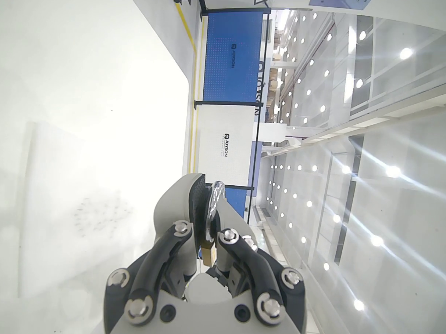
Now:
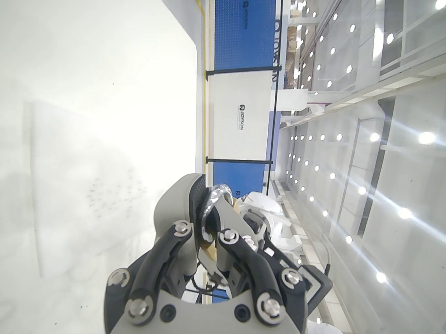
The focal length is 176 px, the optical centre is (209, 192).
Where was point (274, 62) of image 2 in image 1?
[257, 98]
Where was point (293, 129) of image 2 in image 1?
[273, 158]
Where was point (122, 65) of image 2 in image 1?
[122, 95]
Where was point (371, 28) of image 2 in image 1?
[343, 74]
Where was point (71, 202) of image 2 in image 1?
[59, 220]
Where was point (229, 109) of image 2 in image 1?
[214, 137]
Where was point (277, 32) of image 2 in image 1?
[260, 72]
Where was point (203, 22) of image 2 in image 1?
[194, 57]
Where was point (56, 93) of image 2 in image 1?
[59, 116]
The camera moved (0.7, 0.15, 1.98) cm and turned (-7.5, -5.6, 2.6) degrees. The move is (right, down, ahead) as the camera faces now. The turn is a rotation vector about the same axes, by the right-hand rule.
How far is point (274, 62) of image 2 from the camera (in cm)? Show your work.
Same point in image 1: (257, 98)
Lens distortion: too large to triangulate
Depth by eye ≈ 263.2 cm
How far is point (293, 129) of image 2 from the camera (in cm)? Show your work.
Same point in image 1: (273, 158)
Lens distortion: small
With the camera's turn undone = (273, 158) rotated by (7.5, 5.6, -2.6) degrees = (294, 128)
Shift in x = 294 − 293 = 1 px, too small to triangulate
Depth by eye ≈ 830.3 cm
